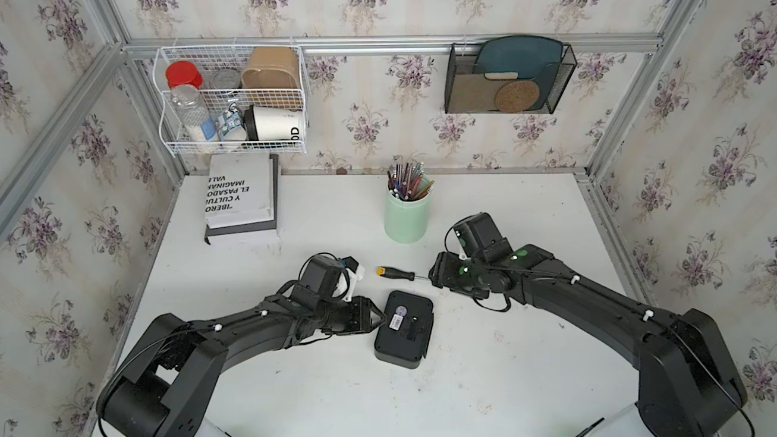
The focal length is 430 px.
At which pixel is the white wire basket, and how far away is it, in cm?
(231, 99), 95.3 cm
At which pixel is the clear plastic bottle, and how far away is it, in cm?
(190, 107), 87.4 cm
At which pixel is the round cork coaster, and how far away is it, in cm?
(516, 96), 99.2 cm
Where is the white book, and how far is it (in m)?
(240, 190), 1.074 m
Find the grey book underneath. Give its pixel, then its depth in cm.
(249, 227), 105.9 cm
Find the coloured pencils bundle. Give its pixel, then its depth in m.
(406, 182), 1.016 m
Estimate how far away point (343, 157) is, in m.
1.237
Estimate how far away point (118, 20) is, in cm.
91.8
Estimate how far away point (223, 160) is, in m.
1.144
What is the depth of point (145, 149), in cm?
110.3
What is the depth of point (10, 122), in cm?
69.6
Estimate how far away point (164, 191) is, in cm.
121.0
